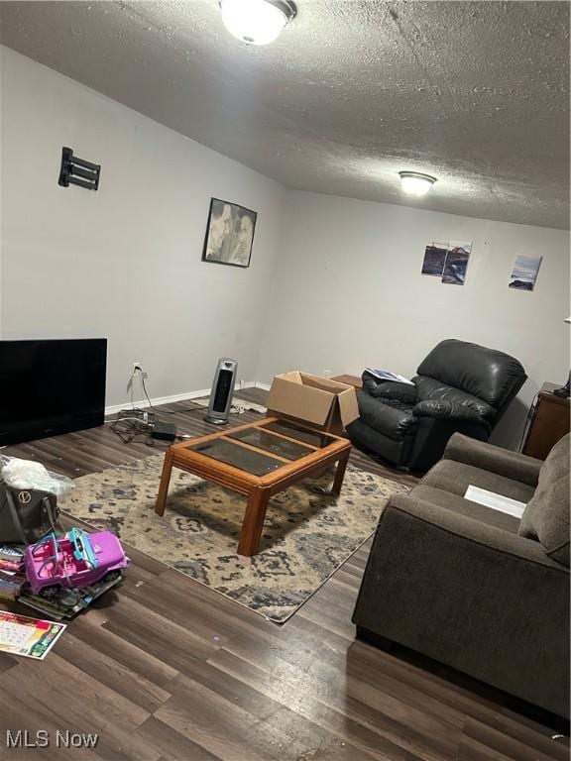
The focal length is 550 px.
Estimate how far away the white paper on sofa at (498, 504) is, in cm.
278.9
